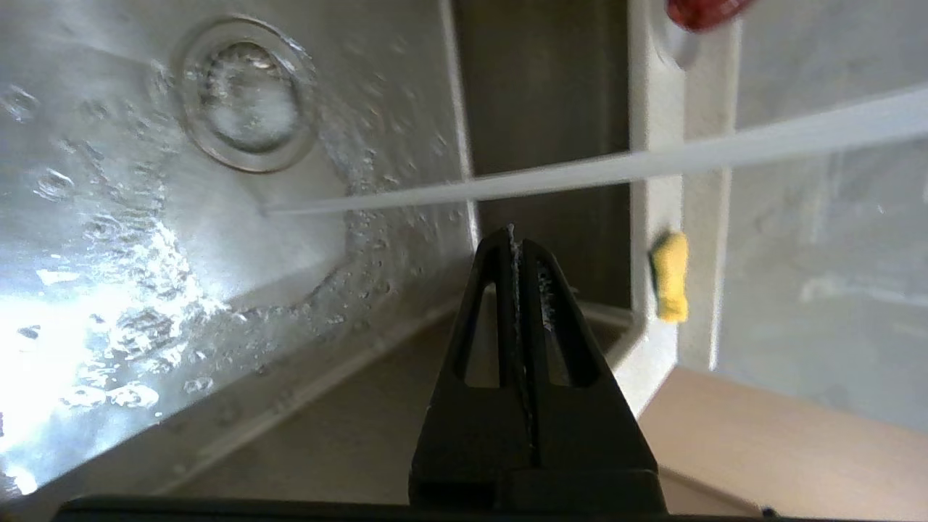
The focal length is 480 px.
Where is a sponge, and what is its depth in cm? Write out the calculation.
Pixel: (669, 276)
Opposite edges: (669, 234), (669, 322)
Size in the image = 322 - 234 = 88 px
Actual size ≈ 9.8 cm
Distance from the camera = focal length × actual size / size in the image = 480 × 9.8 / 88 = 53.5 cm
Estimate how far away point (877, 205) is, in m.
0.451
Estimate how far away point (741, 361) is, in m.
0.581
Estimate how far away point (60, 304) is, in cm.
33.0
